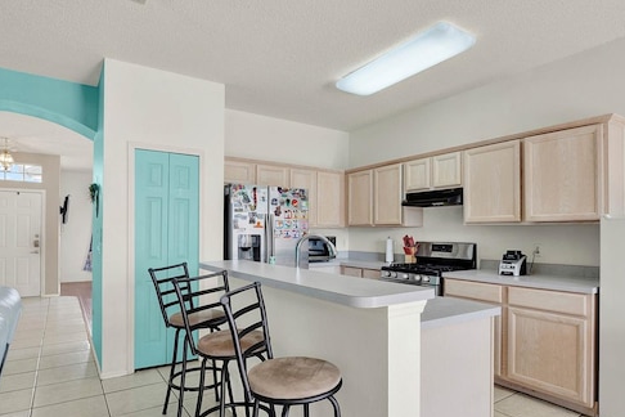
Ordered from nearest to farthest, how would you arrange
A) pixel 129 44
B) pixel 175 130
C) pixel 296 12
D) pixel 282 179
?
pixel 296 12, pixel 129 44, pixel 175 130, pixel 282 179

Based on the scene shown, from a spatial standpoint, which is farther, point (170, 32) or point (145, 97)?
point (145, 97)

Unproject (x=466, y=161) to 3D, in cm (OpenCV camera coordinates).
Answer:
(150, -45, 380)

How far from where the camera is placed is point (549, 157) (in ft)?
10.2

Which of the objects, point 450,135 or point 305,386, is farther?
point 450,135

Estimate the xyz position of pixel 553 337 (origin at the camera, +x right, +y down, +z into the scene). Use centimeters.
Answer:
(176, 95, 274)

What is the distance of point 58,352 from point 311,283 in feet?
12.5

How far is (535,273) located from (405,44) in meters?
2.29

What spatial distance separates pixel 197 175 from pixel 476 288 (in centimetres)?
280

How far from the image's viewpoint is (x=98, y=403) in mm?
2860

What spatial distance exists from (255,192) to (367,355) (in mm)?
3001

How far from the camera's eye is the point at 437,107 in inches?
178

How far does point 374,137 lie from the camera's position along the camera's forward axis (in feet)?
17.8

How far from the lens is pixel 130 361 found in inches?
137

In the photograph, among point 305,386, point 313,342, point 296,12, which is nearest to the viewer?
point 305,386

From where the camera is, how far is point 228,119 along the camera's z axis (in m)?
4.95

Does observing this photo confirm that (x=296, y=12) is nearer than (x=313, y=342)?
No

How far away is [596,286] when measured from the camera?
260 centimetres

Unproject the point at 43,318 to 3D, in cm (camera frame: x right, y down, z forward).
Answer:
(-387, 159, 569)

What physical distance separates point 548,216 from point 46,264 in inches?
330

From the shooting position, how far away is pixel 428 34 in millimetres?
2914

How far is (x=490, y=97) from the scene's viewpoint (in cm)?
397

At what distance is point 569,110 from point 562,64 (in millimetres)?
399
